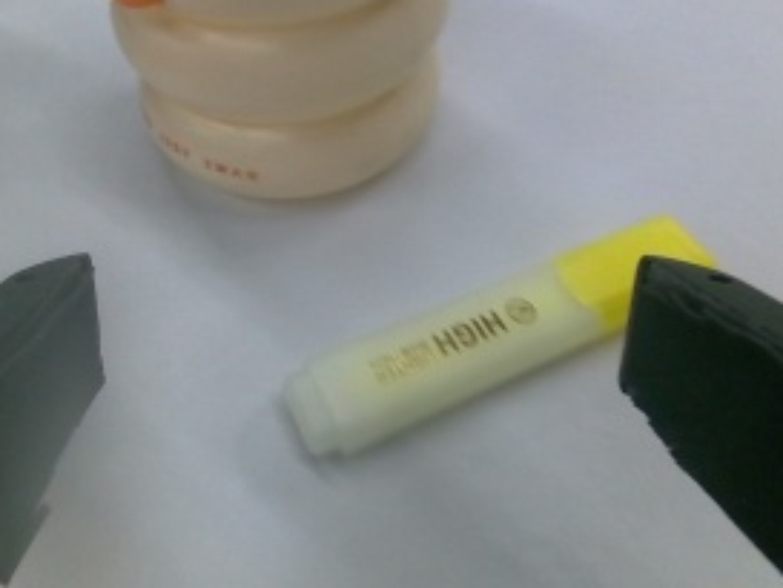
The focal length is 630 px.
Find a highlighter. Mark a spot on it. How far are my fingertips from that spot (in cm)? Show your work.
Where the fingertips would meet: pixel (352, 279), depth ~ 11.2 cm
Highlighter: pixel (500, 331), depth ~ 15.7 cm
Forward = object depth - fingertip depth = 15.7 - 11.2 = 4.5 cm
Right of the fingertips ~ 4.1 cm
Down from the fingertips ~ 1.6 cm
Total distance = sqrt(forward**2 + right**2 + down**2) = sqrt(4.5**2 + 4.1**2 + 1.6**2) = 6.3 cm
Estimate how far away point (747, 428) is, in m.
0.072
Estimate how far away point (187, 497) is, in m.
0.151
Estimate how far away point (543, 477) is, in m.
0.148
